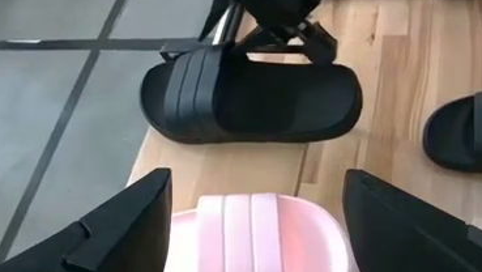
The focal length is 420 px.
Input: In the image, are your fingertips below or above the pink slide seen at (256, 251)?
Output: above
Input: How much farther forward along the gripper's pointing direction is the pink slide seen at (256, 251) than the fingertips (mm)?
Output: 188 millimeters
